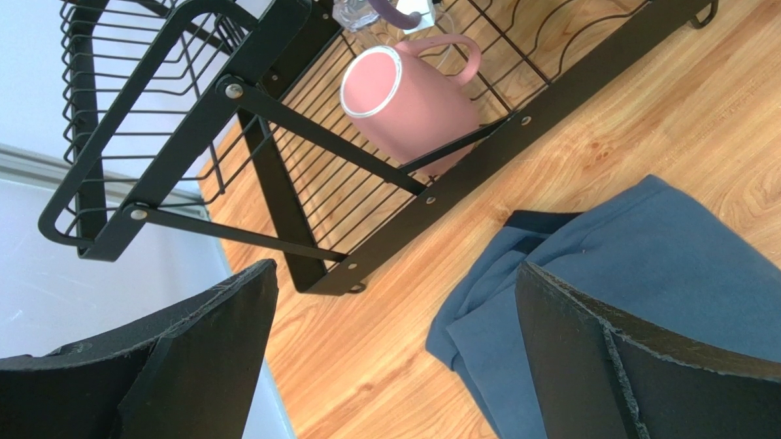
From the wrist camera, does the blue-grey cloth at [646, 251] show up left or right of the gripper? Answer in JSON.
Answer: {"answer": "right"}
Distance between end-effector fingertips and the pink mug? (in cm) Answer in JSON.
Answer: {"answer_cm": 19.0}
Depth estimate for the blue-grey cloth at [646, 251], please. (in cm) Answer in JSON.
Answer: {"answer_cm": 26.8}
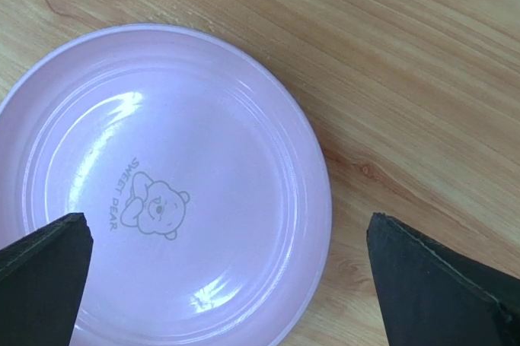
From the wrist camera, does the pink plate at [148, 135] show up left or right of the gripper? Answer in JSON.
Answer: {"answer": "left"}
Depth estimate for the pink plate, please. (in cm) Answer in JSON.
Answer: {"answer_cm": 28.1}
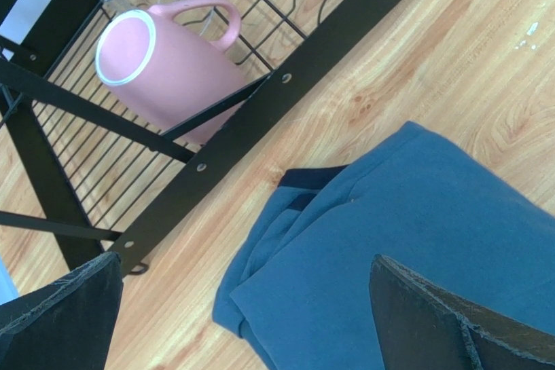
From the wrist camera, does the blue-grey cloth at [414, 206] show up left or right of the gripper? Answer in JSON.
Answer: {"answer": "right"}
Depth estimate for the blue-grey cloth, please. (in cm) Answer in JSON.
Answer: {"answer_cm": 28.5}
